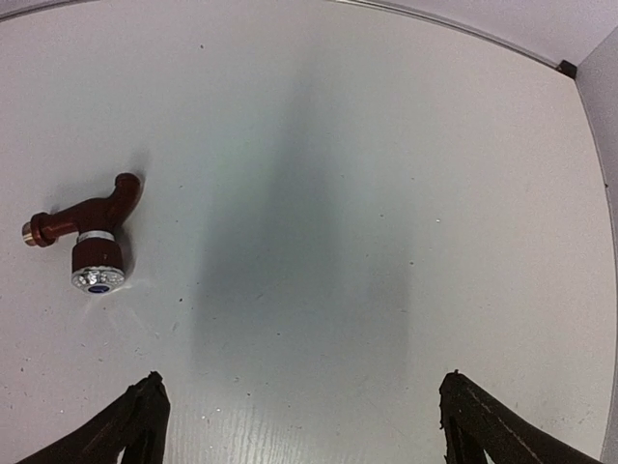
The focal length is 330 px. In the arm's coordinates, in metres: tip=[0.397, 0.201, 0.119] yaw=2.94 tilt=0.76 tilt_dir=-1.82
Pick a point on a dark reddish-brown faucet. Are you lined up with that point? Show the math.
Dark reddish-brown faucet: at (95, 217)
Going straight down, the gripper lands at: (296, 363)
Error right in the image ≈ -0.144 m
Error up in the image ≈ 0.091 m
Image right, in the arm's axes = (cos(yaw), sin(yaw)) = (cos(2.94), sin(2.94)) = (-0.980, 0.200)
Image up, in the arm's axes = (-sin(yaw), cos(yaw)) = (-0.200, -0.980)
Move = error right × image right + error up × image up = -0.144 × (-0.980, 0.200) + 0.091 × (-0.200, -0.980) = (0.123, -0.118) m
New position = tip + move = (0.397, 0.201) + (0.123, -0.118) = (0.520, 0.083) m
Distance to move = √(0.123² + (-0.118)²) = 0.170 m
Lined up (within 0.02 m)? 0.170 ≥ 0.02, so no
